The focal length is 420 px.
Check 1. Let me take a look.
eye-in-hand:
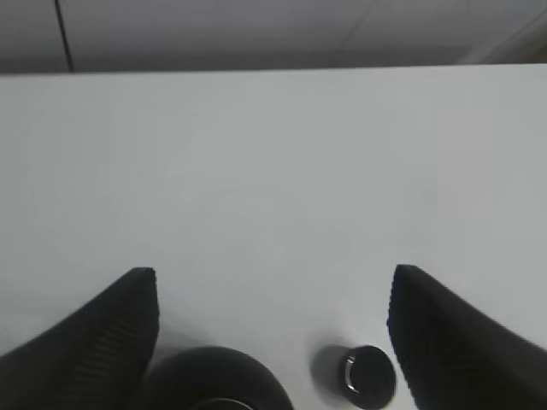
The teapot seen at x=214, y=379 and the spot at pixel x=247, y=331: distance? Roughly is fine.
4 in.
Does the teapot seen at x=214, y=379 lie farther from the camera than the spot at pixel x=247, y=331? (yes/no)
No.
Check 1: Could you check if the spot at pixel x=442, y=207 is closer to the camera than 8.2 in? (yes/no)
No.
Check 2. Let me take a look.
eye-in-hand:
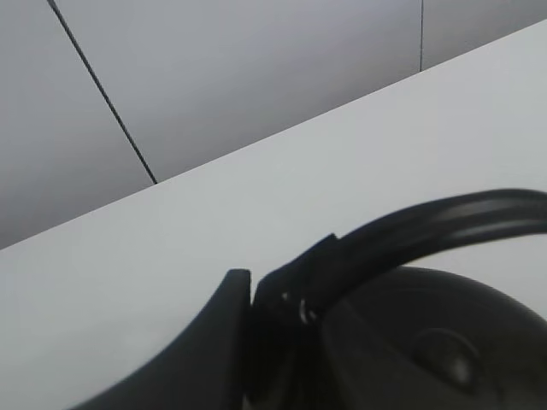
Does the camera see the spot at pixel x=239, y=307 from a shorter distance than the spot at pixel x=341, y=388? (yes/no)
No.
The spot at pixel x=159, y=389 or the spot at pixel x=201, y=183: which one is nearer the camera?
The spot at pixel x=159, y=389.
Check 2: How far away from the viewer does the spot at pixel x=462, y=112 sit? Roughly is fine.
15 in.
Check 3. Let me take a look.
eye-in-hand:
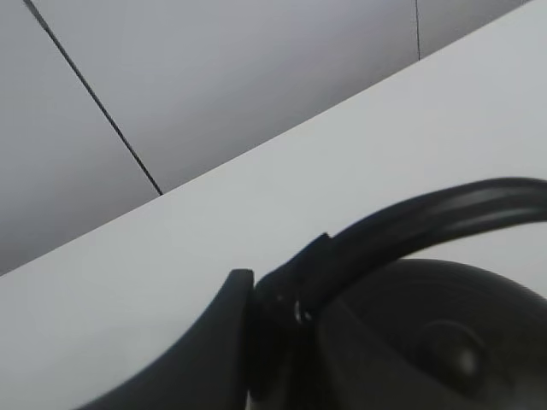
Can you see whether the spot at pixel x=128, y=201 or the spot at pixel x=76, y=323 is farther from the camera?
The spot at pixel x=128, y=201.
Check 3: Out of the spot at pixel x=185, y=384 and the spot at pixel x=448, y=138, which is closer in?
The spot at pixel x=185, y=384.
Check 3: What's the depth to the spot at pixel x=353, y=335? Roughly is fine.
3 in.
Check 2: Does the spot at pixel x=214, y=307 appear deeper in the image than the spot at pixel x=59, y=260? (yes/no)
No.
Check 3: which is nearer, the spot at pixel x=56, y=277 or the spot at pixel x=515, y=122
The spot at pixel x=515, y=122.
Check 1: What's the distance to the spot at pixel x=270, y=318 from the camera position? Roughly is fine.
15 in.
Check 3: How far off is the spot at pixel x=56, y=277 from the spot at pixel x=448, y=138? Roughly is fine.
15 in.
